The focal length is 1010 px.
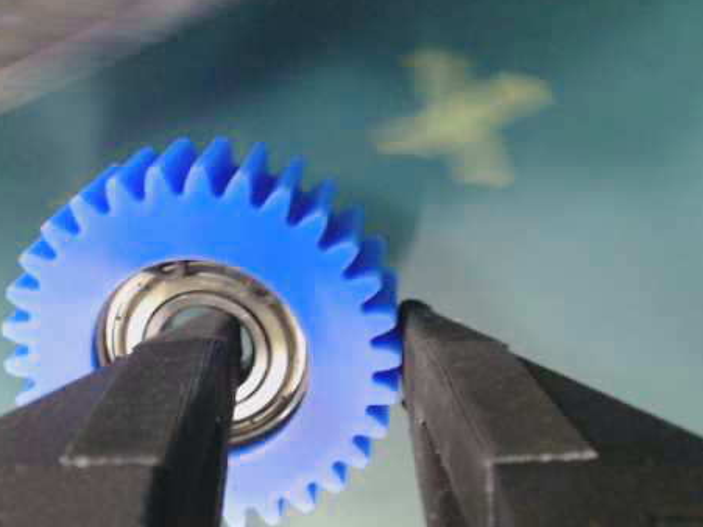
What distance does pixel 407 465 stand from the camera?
0.714ft

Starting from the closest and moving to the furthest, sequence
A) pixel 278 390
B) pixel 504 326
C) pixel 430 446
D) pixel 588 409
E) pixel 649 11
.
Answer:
1. pixel 588 409
2. pixel 430 446
3. pixel 278 390
4. pixel 649 11
5. pixel 504 326

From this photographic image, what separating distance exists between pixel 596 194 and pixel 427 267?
0.035 meters

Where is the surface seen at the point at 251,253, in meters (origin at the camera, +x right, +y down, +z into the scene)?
(-0.014, -0.001, 0.147)

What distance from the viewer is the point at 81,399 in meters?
0.107

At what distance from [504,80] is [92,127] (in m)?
0.079

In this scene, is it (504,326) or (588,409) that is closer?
(588,409)

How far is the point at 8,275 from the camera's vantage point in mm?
210

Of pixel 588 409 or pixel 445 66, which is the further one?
pixel 445 66

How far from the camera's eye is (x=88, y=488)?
86 mm

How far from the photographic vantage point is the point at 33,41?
177mm

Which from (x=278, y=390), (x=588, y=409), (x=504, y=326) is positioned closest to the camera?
(x=588, y=409)

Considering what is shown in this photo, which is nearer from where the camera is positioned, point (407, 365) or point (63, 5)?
point (407, 365)

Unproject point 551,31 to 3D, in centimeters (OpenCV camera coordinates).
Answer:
(3.6, -4.1, 18.5)

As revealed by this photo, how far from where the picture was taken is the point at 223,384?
129mm

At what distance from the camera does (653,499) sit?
85 mm

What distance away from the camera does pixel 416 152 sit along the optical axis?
0.638 ft

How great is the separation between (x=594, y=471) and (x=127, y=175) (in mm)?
85

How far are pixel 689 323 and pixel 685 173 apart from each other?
31 mm

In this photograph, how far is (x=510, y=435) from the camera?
99 millimetres

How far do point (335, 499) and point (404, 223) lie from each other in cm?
6.5

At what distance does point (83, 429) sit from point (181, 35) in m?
0.109

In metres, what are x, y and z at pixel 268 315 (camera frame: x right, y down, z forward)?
(-0.013, 0.008, 0.153)
